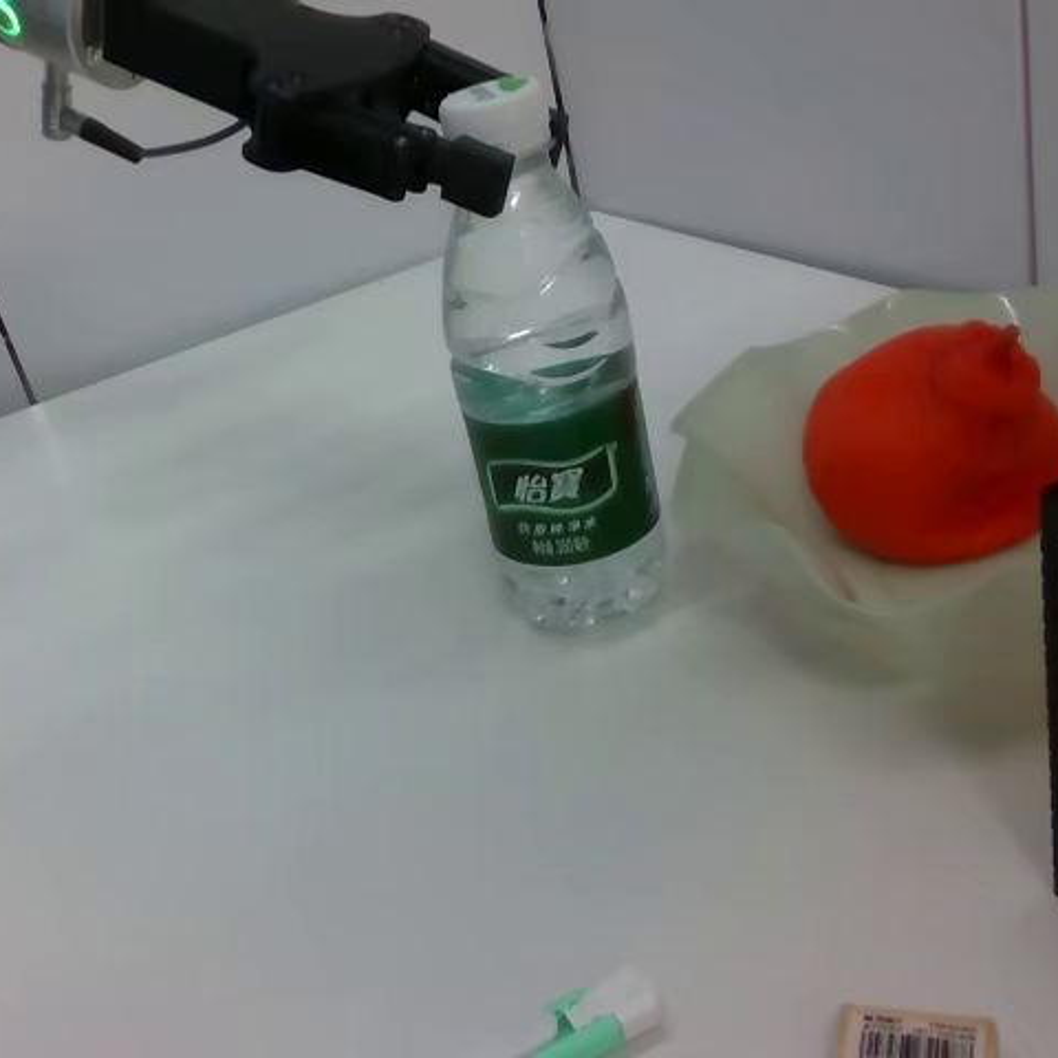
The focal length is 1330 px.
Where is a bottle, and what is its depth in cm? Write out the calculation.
Pixel: (538, 329)
Edges: (494, 82), (590, 627)
Span in pixels = sqrt((590 - 494)^2 + (627 - 82)^2) = 553 px
Actual span ≈ 17.9 cm
Depth = focal length * actual span / span in pixels = 1330 * 17.9 / 553 = 43.1 cm
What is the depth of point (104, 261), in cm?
86.5
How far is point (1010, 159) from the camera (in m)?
0.58
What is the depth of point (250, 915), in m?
0.38
